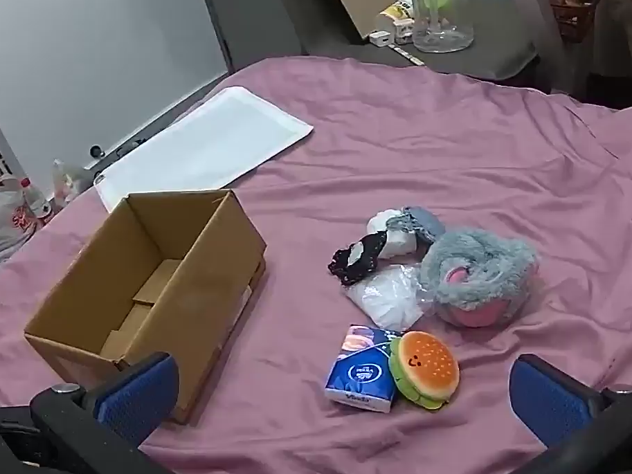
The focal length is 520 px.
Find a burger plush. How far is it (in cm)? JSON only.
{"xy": [425, 368], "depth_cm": 36.8}
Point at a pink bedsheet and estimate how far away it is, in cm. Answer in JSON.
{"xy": [570, 164], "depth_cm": 55.8}
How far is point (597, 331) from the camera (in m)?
0.369
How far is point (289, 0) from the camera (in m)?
0.982
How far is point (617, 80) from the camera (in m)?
1.012
